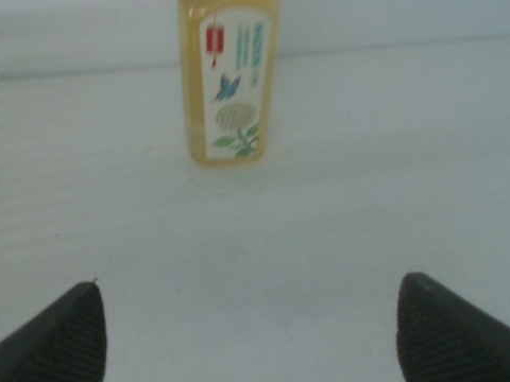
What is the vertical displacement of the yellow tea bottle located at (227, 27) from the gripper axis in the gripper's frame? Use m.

Measured in the wrist cam image, the yellow tea bottle located at (227, 27)'s vertical distance from the end effector's aim line is 0.056 m up.

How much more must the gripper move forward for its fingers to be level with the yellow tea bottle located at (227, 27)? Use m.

The axial distance from the jaws to the yellow tea bottle located at (227, 27) is 0.193 m.

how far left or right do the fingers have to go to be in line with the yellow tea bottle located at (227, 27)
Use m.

The TCP must translate sideways to align with the yellow tea bottle located at (227, 27), by 0.007 m to the left.

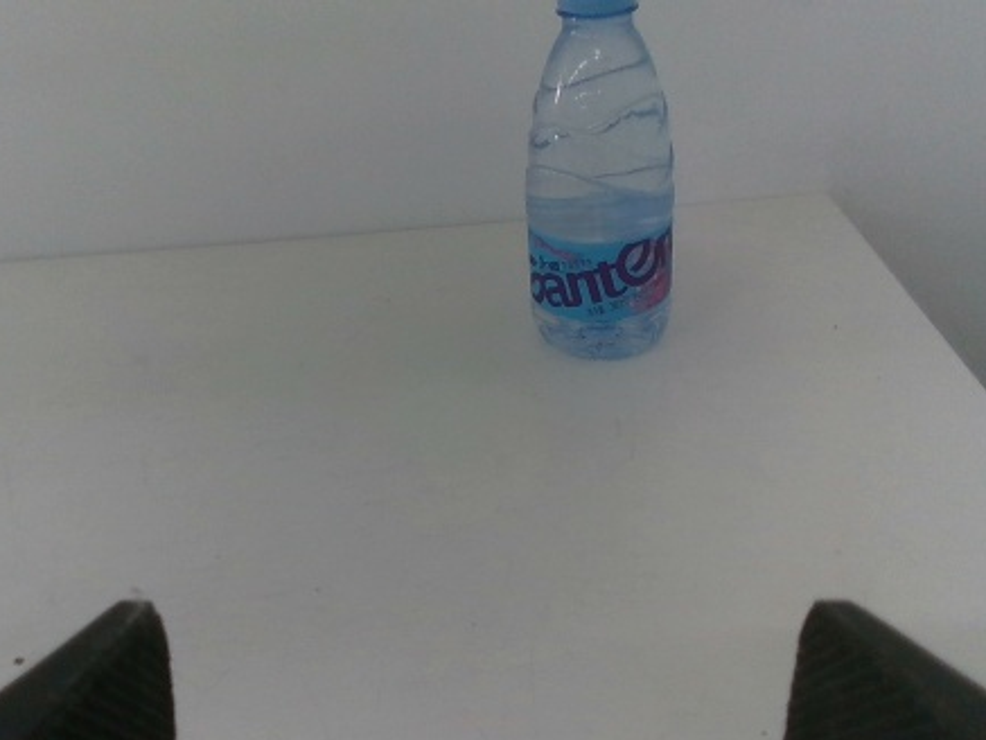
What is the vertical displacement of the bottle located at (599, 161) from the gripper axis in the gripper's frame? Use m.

Measured in the wrist cam image, the bottle located at (599, 161)'s vertical distance from the end effector's aim line is 0.023 m up.

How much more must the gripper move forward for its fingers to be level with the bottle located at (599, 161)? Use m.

The axial distance from the jaws to the bottle located at (599, 161) is 0.333 m.

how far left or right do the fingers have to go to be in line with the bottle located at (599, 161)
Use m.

The TCP must translate sideways to align with the bottle located at (599, 161), by 0.064 m to the right.

